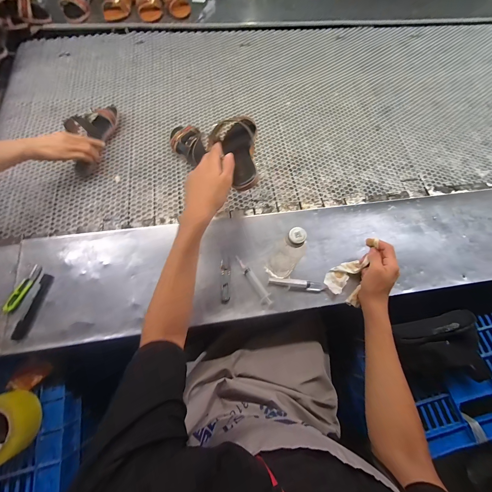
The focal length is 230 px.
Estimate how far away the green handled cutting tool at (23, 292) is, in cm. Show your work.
Edge pixels: (39, 265), (5, 314)
Actual size across the view ≈ 12.6 cm
Size in the image = √((39 - 5)² + (314 - 265)²) = 60 px
Distance from the camera = focal length · actual size / size in the image = 230 · 12.6 / 60 = 48.3 cm
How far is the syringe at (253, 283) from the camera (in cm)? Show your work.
Edge pixels: (237, 255), (268, 305)
Actual size across the view ≈ 13.5 cm
Size in the image = √((268 - 237)² + (305 - 255)²) = 59 px
Distance from the camera = focal length · actual size / size in the image = 230 · 13.5 / 59 = 52.6 cm
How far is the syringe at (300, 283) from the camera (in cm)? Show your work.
Edge pixels: (268, 280), (325, 288)
Actual size across the view ≈ 13.2 cm
Size in the image = √((325 - 268)² + (288 - 280)²) = 58 px
Distance from the camera = focal length · actual size / size in the image = 230 · 13.2 / 58 = 52.3 cm
